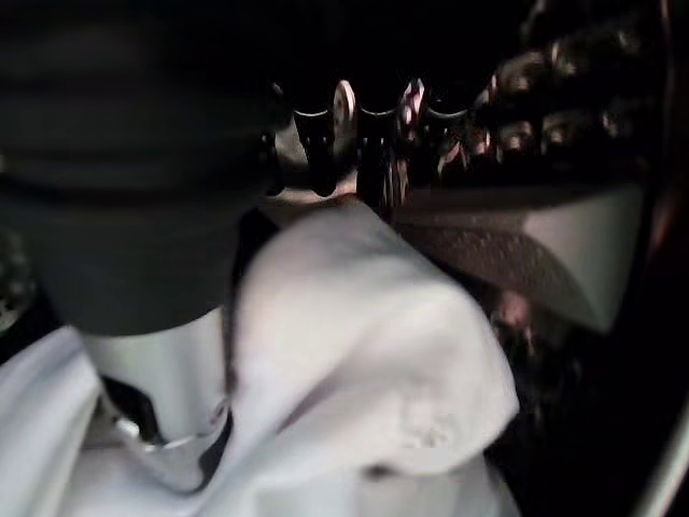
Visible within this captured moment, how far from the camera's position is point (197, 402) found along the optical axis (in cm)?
7.3

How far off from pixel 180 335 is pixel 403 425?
0.174 feet

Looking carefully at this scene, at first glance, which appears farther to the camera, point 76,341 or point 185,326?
point 76,341

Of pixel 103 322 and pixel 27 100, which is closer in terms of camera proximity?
pixel 27 100

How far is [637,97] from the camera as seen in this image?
75 millimetres

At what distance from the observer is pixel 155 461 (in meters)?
0.076

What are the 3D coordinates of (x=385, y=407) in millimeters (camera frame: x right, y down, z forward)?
(13, 31, 78)

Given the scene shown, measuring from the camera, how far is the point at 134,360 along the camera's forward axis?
6.5 cm

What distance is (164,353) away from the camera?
0.066 meters

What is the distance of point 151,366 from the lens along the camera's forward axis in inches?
2.60

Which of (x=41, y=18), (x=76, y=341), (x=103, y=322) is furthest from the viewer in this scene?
(x=76, y=341)

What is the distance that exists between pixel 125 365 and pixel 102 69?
5.0 cm

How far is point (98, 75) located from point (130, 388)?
0.181 ft

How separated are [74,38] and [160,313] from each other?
41 millimetres

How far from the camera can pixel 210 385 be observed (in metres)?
0.074

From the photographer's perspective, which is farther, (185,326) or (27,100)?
(185,326)

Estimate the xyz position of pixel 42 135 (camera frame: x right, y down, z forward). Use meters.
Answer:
(-0.036, -0.018, 0.043)

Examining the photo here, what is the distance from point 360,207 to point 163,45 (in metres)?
0.073

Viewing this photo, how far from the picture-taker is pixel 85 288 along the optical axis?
0.188 ft

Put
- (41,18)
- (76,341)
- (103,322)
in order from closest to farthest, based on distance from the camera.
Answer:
1. (41,18)
2. (103,322)
3. (76,341)

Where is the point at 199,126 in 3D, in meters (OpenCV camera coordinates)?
(-0.018, -0.021, 0.048)

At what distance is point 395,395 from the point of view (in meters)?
0.079
